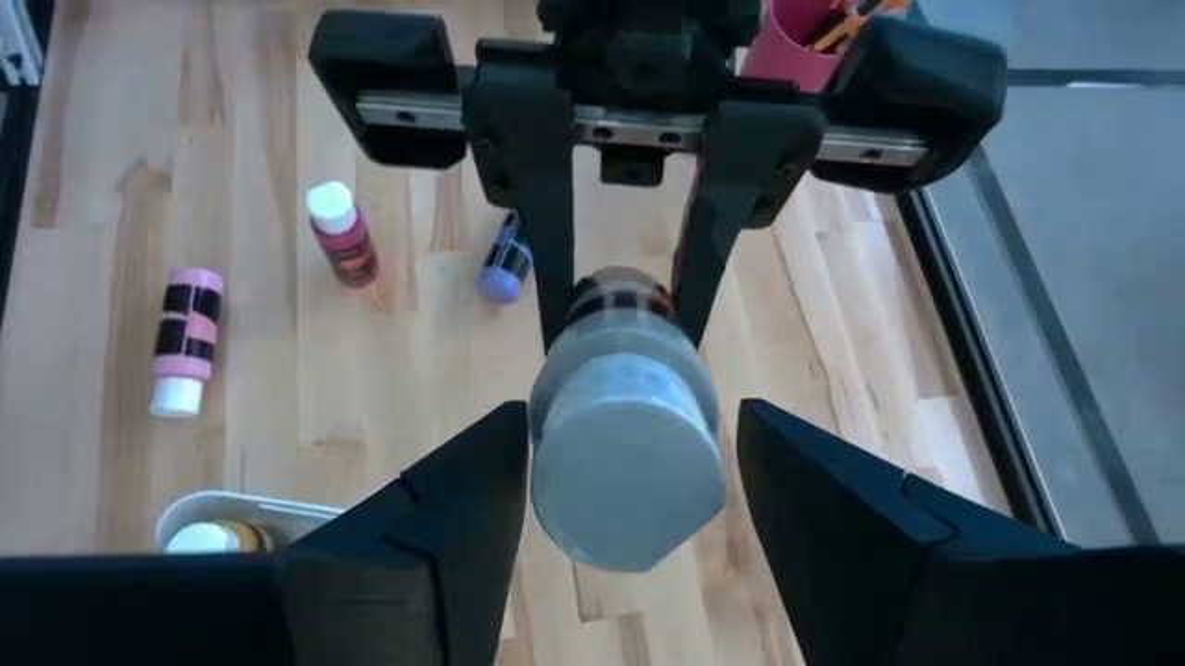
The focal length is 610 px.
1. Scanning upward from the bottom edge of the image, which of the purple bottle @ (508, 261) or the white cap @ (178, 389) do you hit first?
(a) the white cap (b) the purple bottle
(a)
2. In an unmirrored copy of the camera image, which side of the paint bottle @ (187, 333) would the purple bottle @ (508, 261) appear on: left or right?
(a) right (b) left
(a)
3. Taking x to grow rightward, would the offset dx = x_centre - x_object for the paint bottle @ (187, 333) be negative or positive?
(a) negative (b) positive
(b)
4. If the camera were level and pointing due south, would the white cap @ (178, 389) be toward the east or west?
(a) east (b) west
(a)
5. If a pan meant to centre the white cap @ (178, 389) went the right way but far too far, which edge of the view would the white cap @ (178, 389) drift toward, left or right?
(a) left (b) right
(b)
